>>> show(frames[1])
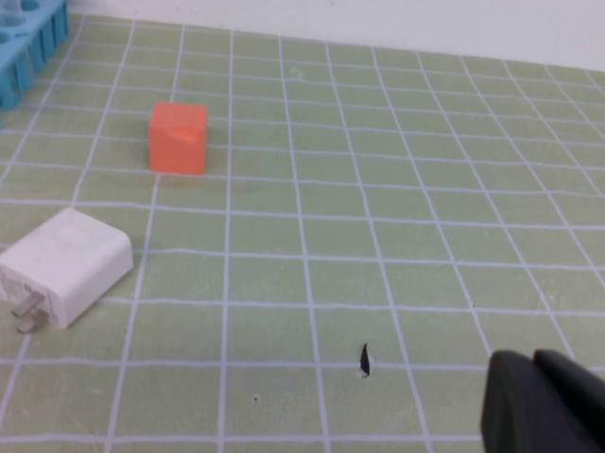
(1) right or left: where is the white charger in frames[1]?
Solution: left
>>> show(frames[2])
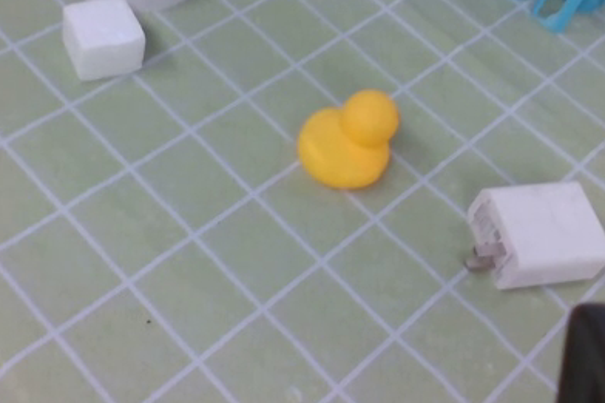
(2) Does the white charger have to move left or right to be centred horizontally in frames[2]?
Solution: left
